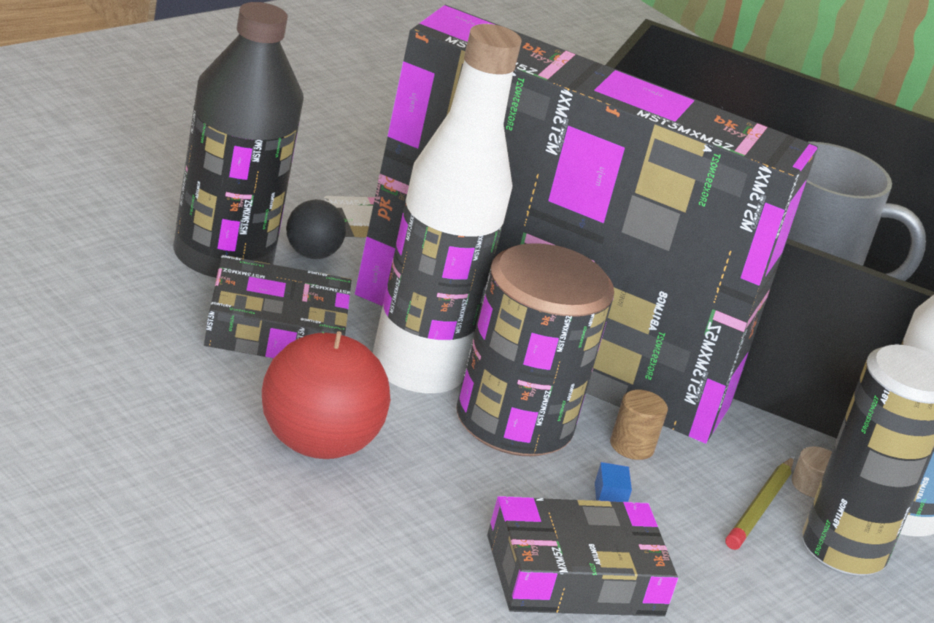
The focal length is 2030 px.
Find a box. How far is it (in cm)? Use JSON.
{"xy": [273, 306], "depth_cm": 124.9}
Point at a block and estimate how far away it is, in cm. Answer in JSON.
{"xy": [613, 483], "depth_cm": 118.7}
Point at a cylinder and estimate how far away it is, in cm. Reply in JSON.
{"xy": [811, 470], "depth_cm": 123.6}
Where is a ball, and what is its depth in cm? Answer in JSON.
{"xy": [316, 229], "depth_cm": 133.1}
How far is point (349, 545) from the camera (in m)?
1.116
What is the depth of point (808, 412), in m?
1.304
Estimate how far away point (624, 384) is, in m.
1.274
